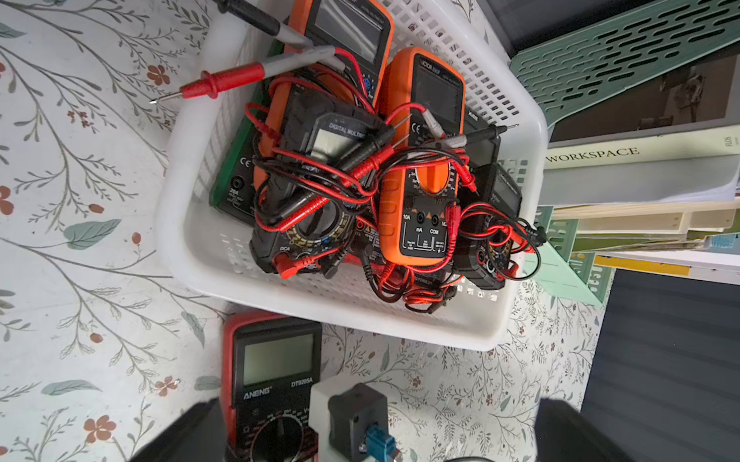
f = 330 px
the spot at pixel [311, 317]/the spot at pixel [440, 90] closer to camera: The spot at pixel [311, 317].
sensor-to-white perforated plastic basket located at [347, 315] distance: 24.2 centimetres.
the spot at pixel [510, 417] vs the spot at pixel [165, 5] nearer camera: The spot at pixel [165, 5].
